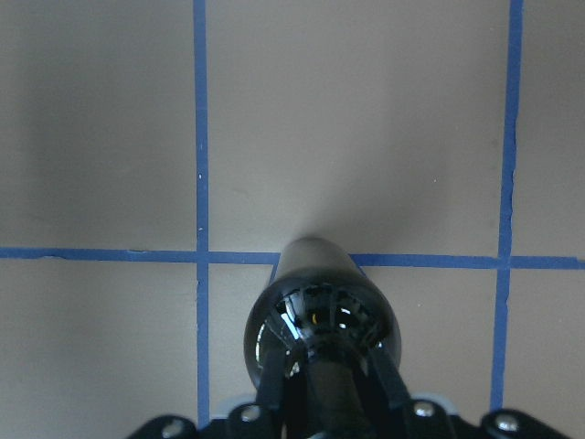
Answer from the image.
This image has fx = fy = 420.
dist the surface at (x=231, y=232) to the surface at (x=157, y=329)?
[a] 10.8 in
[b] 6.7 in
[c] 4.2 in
[c] 4.2 in
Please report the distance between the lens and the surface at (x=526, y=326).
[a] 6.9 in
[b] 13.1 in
[b] 13.1 in
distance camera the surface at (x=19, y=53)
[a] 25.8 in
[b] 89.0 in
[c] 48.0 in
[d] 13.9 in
[d] 13.9 in
